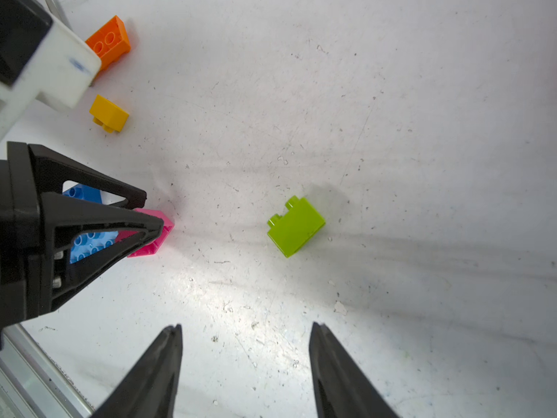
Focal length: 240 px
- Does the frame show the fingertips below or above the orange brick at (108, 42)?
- In the frame, the fingertips are below the orange brick at (108, 42).
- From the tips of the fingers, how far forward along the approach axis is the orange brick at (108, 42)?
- Looks like 226 millimeters.
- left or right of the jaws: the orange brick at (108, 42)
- Should be left.
